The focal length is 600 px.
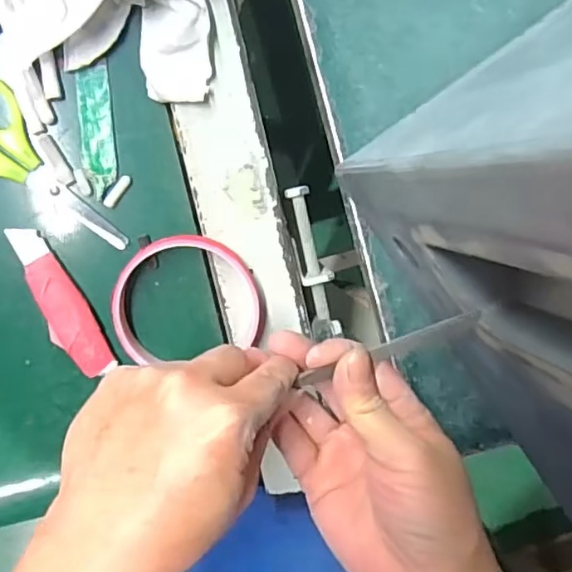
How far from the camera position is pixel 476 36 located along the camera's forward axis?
37.1cm

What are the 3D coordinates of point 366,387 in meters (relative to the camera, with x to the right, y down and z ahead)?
(0.034, 0.043, 0.275)

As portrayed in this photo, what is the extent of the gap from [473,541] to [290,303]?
15.5 centimetres

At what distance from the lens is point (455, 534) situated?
258 millimetres

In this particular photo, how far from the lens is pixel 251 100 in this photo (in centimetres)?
34.2

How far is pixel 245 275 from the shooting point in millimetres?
357

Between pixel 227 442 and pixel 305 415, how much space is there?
92 millimetres

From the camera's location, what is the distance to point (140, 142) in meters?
0.341

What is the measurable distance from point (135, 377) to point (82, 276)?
0.143 meters

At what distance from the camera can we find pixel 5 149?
328mm

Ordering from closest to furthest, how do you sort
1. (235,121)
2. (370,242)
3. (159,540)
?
(159,540) → (235,121) → (370,242)

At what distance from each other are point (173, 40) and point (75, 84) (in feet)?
0.213

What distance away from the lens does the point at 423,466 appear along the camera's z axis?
26.5 cm

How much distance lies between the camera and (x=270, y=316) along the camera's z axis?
363 mm

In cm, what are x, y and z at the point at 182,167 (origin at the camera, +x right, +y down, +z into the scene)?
(-6.3, -7.2, 34.7)

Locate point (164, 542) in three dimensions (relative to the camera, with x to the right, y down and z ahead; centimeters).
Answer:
(-4.1, 8.4, 20.3)

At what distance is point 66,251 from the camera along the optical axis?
0.344 m

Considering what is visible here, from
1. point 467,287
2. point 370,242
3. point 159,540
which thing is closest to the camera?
point 159,540

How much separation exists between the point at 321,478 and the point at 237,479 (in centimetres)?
8.5

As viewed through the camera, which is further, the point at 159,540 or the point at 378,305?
the point at 378,305

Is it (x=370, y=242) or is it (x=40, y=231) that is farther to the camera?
(x=370, y=242)

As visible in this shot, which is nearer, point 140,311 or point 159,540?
point 159,540

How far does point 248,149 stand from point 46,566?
232 millimetres
